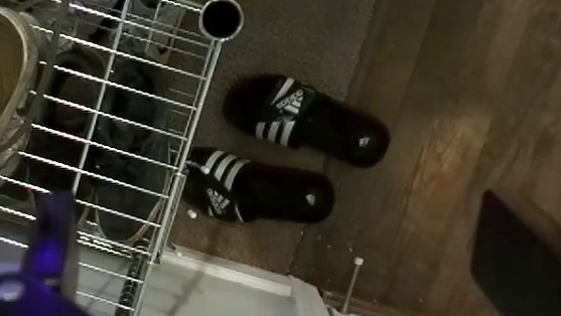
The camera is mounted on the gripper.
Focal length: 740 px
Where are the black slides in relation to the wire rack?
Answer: The black slides are on the floor next to the wire rack.
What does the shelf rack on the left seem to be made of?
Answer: It seems to be made of metal wire.
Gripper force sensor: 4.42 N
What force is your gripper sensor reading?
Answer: 4.42 N
Measure how far the floor located at (550,41) and pixel (512,118) are from each other. [metres] Format: JSON
Answer: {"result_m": 0.14}
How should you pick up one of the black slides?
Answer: Grip it gently by the strap across the top and lift it straight up.
What's the camera's distance to pixel (512,118)? [metres] Format: JSON
Answer: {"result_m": 1.36}
Would you say pixel (179,51) is behind the floor located at (550,41), depth-wise, from the camera's view? Format: JSON
Answer: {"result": false}
